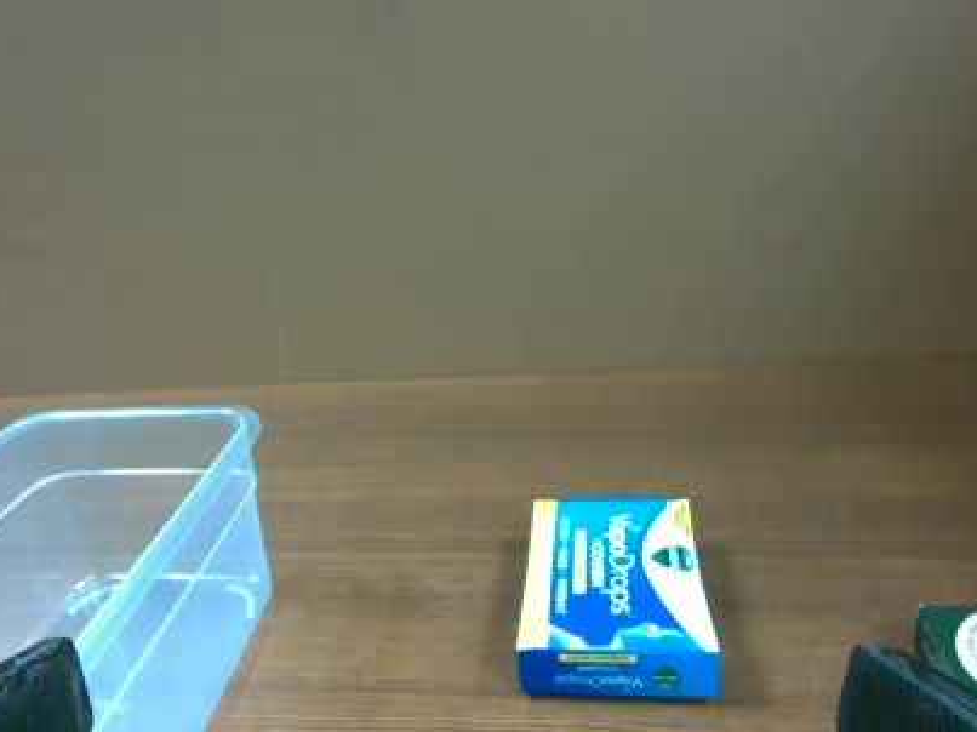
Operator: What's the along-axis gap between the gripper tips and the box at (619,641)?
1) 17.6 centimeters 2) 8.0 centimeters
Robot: 1
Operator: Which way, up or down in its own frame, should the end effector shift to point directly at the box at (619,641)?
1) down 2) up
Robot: 1
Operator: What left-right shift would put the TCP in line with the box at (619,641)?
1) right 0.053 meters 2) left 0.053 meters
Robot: 1
